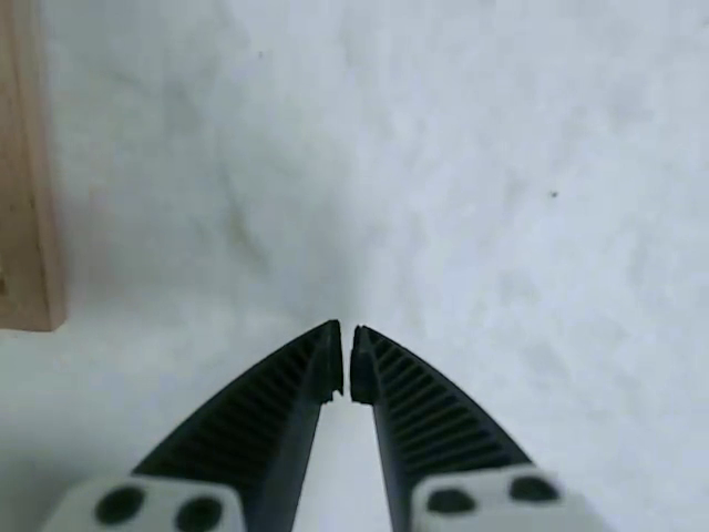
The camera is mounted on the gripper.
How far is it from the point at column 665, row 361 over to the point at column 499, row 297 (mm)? 51
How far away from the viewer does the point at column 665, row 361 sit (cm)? 13.6
